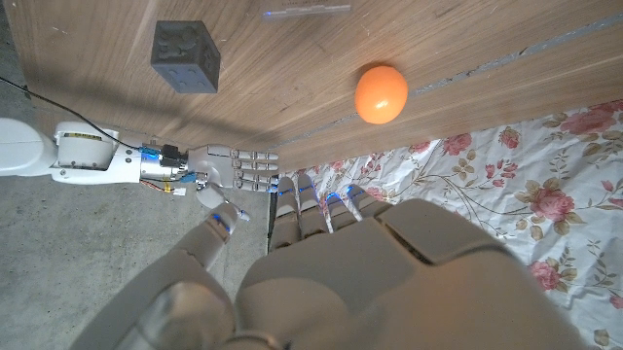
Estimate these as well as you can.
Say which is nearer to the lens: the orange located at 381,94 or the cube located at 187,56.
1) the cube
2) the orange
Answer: 1)
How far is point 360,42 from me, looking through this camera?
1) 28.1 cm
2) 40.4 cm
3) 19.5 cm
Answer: 1)
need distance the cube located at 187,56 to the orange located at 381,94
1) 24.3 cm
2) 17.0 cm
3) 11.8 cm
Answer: 1)
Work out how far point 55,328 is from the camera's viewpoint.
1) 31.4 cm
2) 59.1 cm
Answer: 2)
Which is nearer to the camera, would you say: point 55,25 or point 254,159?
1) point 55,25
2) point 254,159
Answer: 1)
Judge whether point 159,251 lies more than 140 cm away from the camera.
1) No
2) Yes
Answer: 1)
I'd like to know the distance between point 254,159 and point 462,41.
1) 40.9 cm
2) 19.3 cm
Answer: 1)
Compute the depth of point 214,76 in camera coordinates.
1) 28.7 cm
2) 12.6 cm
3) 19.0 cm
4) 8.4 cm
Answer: 1)
